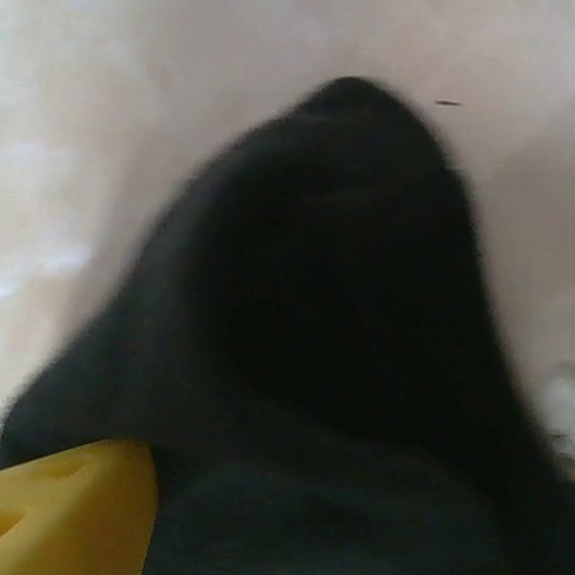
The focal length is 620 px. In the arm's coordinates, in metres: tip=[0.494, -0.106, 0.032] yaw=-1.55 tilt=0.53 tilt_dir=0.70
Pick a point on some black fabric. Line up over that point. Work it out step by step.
Black fabric: pixel (295, 341)
Going straight down, the gripper lands at: (398, 439)
Gap right in the picture ≈ -0.017 m
Gap up in the picture ≈ 0.016 m
Picture right, in the arm's axes = (cos(yaw), sin(yaw)) = (cos(-1.55), sin(-1.55)) = (0.021, -1.000)
Picture up, in the arm's axes = (-sin(yaw), cos(yaw)) = (1.000, 0.021)
Move = gap right × picture right + gap up × picture up = -0.017 × (0.021, -1.000) + 0.016 × (1.000, 0.021) = (0.016, 0.017) m
New position = tip + move = (0.494, -0.106) + (0.016, 0.017) = (0.510, -0.089) m
Distance to move = √(0.016² + 0.017²) = 0.023 m
Lined up to begin with (within 0.02 m)? 0.023 ≥ 0.02, so no
